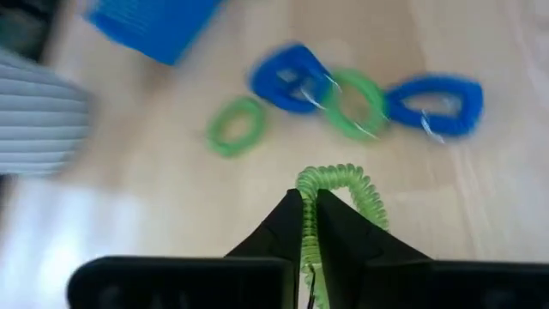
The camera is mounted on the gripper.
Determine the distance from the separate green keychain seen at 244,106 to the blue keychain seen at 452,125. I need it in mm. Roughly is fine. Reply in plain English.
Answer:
Just about 151 mm.
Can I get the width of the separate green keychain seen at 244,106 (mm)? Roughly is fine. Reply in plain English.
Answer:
That'd be about 54 mm.
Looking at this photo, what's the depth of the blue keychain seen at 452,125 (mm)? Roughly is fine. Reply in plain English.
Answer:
Somewhere near 159 mm.
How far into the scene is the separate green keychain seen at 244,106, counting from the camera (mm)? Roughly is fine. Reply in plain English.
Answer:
Roughly 235 mm.
